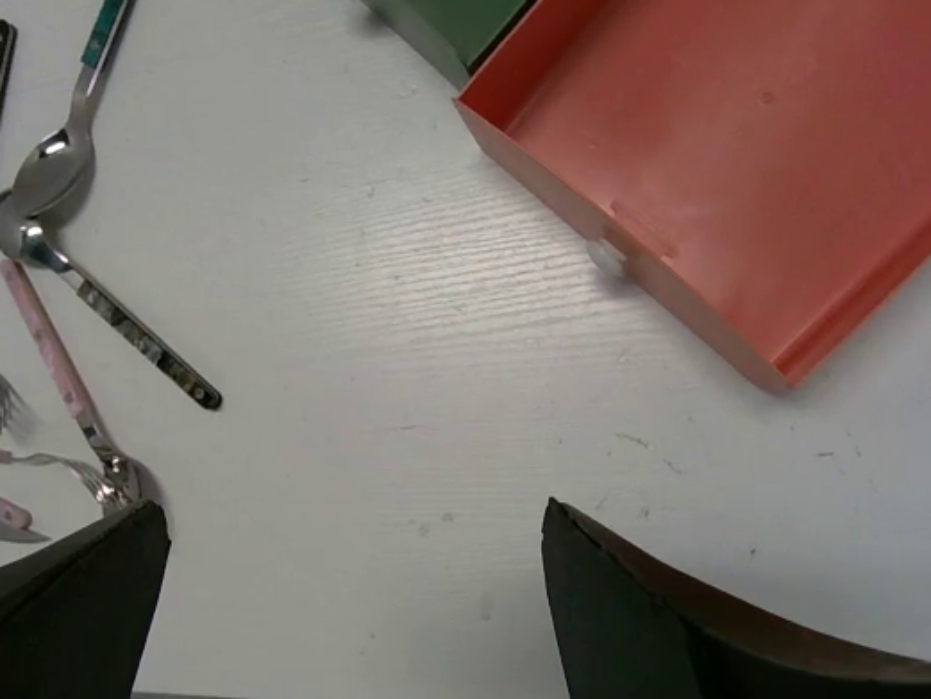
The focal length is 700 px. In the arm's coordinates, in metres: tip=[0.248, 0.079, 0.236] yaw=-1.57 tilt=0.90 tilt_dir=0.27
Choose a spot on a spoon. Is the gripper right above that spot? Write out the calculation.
Spoon: pixel (22, 240)
Spot straight below the gripper: (511, 457)
Gap right in the image ≈ -0.308 m
Gap up in the image ≈ 0.131 m
Image right, in the arm's axes = (cos(yaw), sin(yaw)) = (cos(-1.57), sin(-1.57)) = (0.001, -1.000)
Image up, in the arm's axes = (-sin(yaw), cos(yaw)) = (1.000, 0.001)
Move = gap right × image right + gap up × image up = -0.308 × (0.001, -1.000) + 0.131 × (1.000, 0.001) = (0.131, 0.308) m
New position = tip + move = (0.248, 0.079) + (0.131, 0.308) = (0.379, 0.387) m
Length of the move = √(0.131² + 0.308²) = 0.335 m
Lined up (within 0.02 m)? 0.335 ≥ 0.02, so no
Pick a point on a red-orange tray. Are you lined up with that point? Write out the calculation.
Red-orange tray: pixel (753, 145)
Spot straight below the gripper: (511, 457)
Gap right in the image ≈ 0.111 m
Gap up in the image ≈ 0.147 m
Image right, in the arm's axes = (cos(yaw), sin(yaw)) = (cos(-1.57), sin(-1.57)) = (0.001, -1.000)
Image up, in the arm's axes = (-sin(yaw), cos(yaw)) = (1.000, 0.001)
Move = gap right × image right + gap up × image up = 0.111 × (0.001, -1.000) + 0.147 × (1.000, 0.001) = (0.147, -0.111) m
New position = tip + move = (0.248, 0.079) + (0.147, -0.111) = (0.395, -0.032) m
Length of the move = √(0.147² + (-0.111)²) = 0.184 m
Lined up (within 0.02 m)? 0.184 ≥ 0.02, so no
